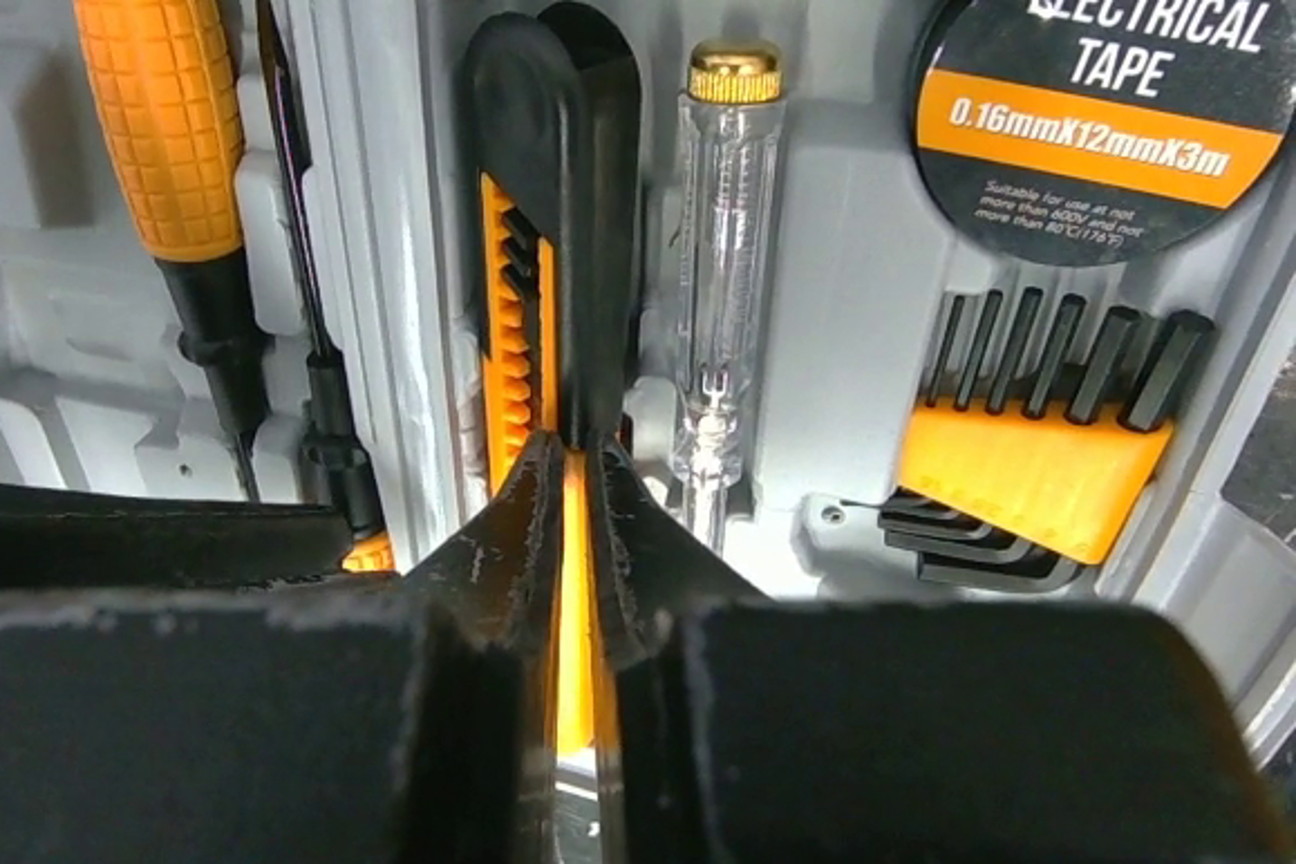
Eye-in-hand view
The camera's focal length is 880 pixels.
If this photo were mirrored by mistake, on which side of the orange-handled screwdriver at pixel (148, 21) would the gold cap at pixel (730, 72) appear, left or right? Left.
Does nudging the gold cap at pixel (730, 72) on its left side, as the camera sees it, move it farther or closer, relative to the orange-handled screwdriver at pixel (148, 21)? Farther.
